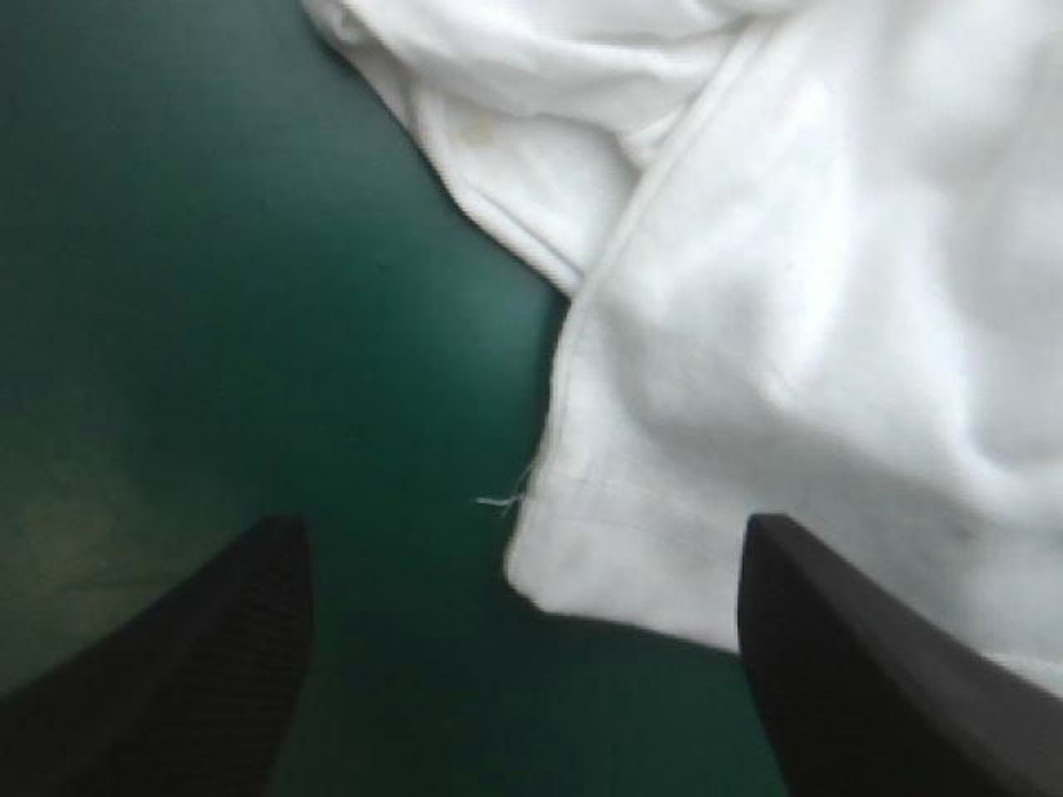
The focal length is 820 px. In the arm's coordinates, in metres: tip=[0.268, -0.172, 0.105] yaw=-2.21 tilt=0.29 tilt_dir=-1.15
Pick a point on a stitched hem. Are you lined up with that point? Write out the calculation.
Stitched hem: at (640, 498)
Where the gripper would land: (509, 512)
Offset right in the picture ~ 0.024 m
Offset up in the picture ~ 0.001 m
Picture right, in the arm's axes = (cos(yaw), sin(yaw)) = (cos(-2.21), sin(-2.21)) = (-0.597, -0.803)
Picture up, in the arm's axes = (-sin(yaw), cos(yaw)) = (0.803, -0.597)
Move = offset right * picture right + offset up * picture up = 0.024 * (-0.597, -0.803) + 0.001 * (0.803, -0.597) = (-0.014, -0.020) m
Target = tip + move = (0.268, -0.172) + (-0.014, -0.020) = (0.254, -0.192) m
Length of the move = sqrt((-0.014)**2 + (-0.020)**2) = 0.024 m
Lined up (within 0.02 m)? 0.024 >= 0.02, so no
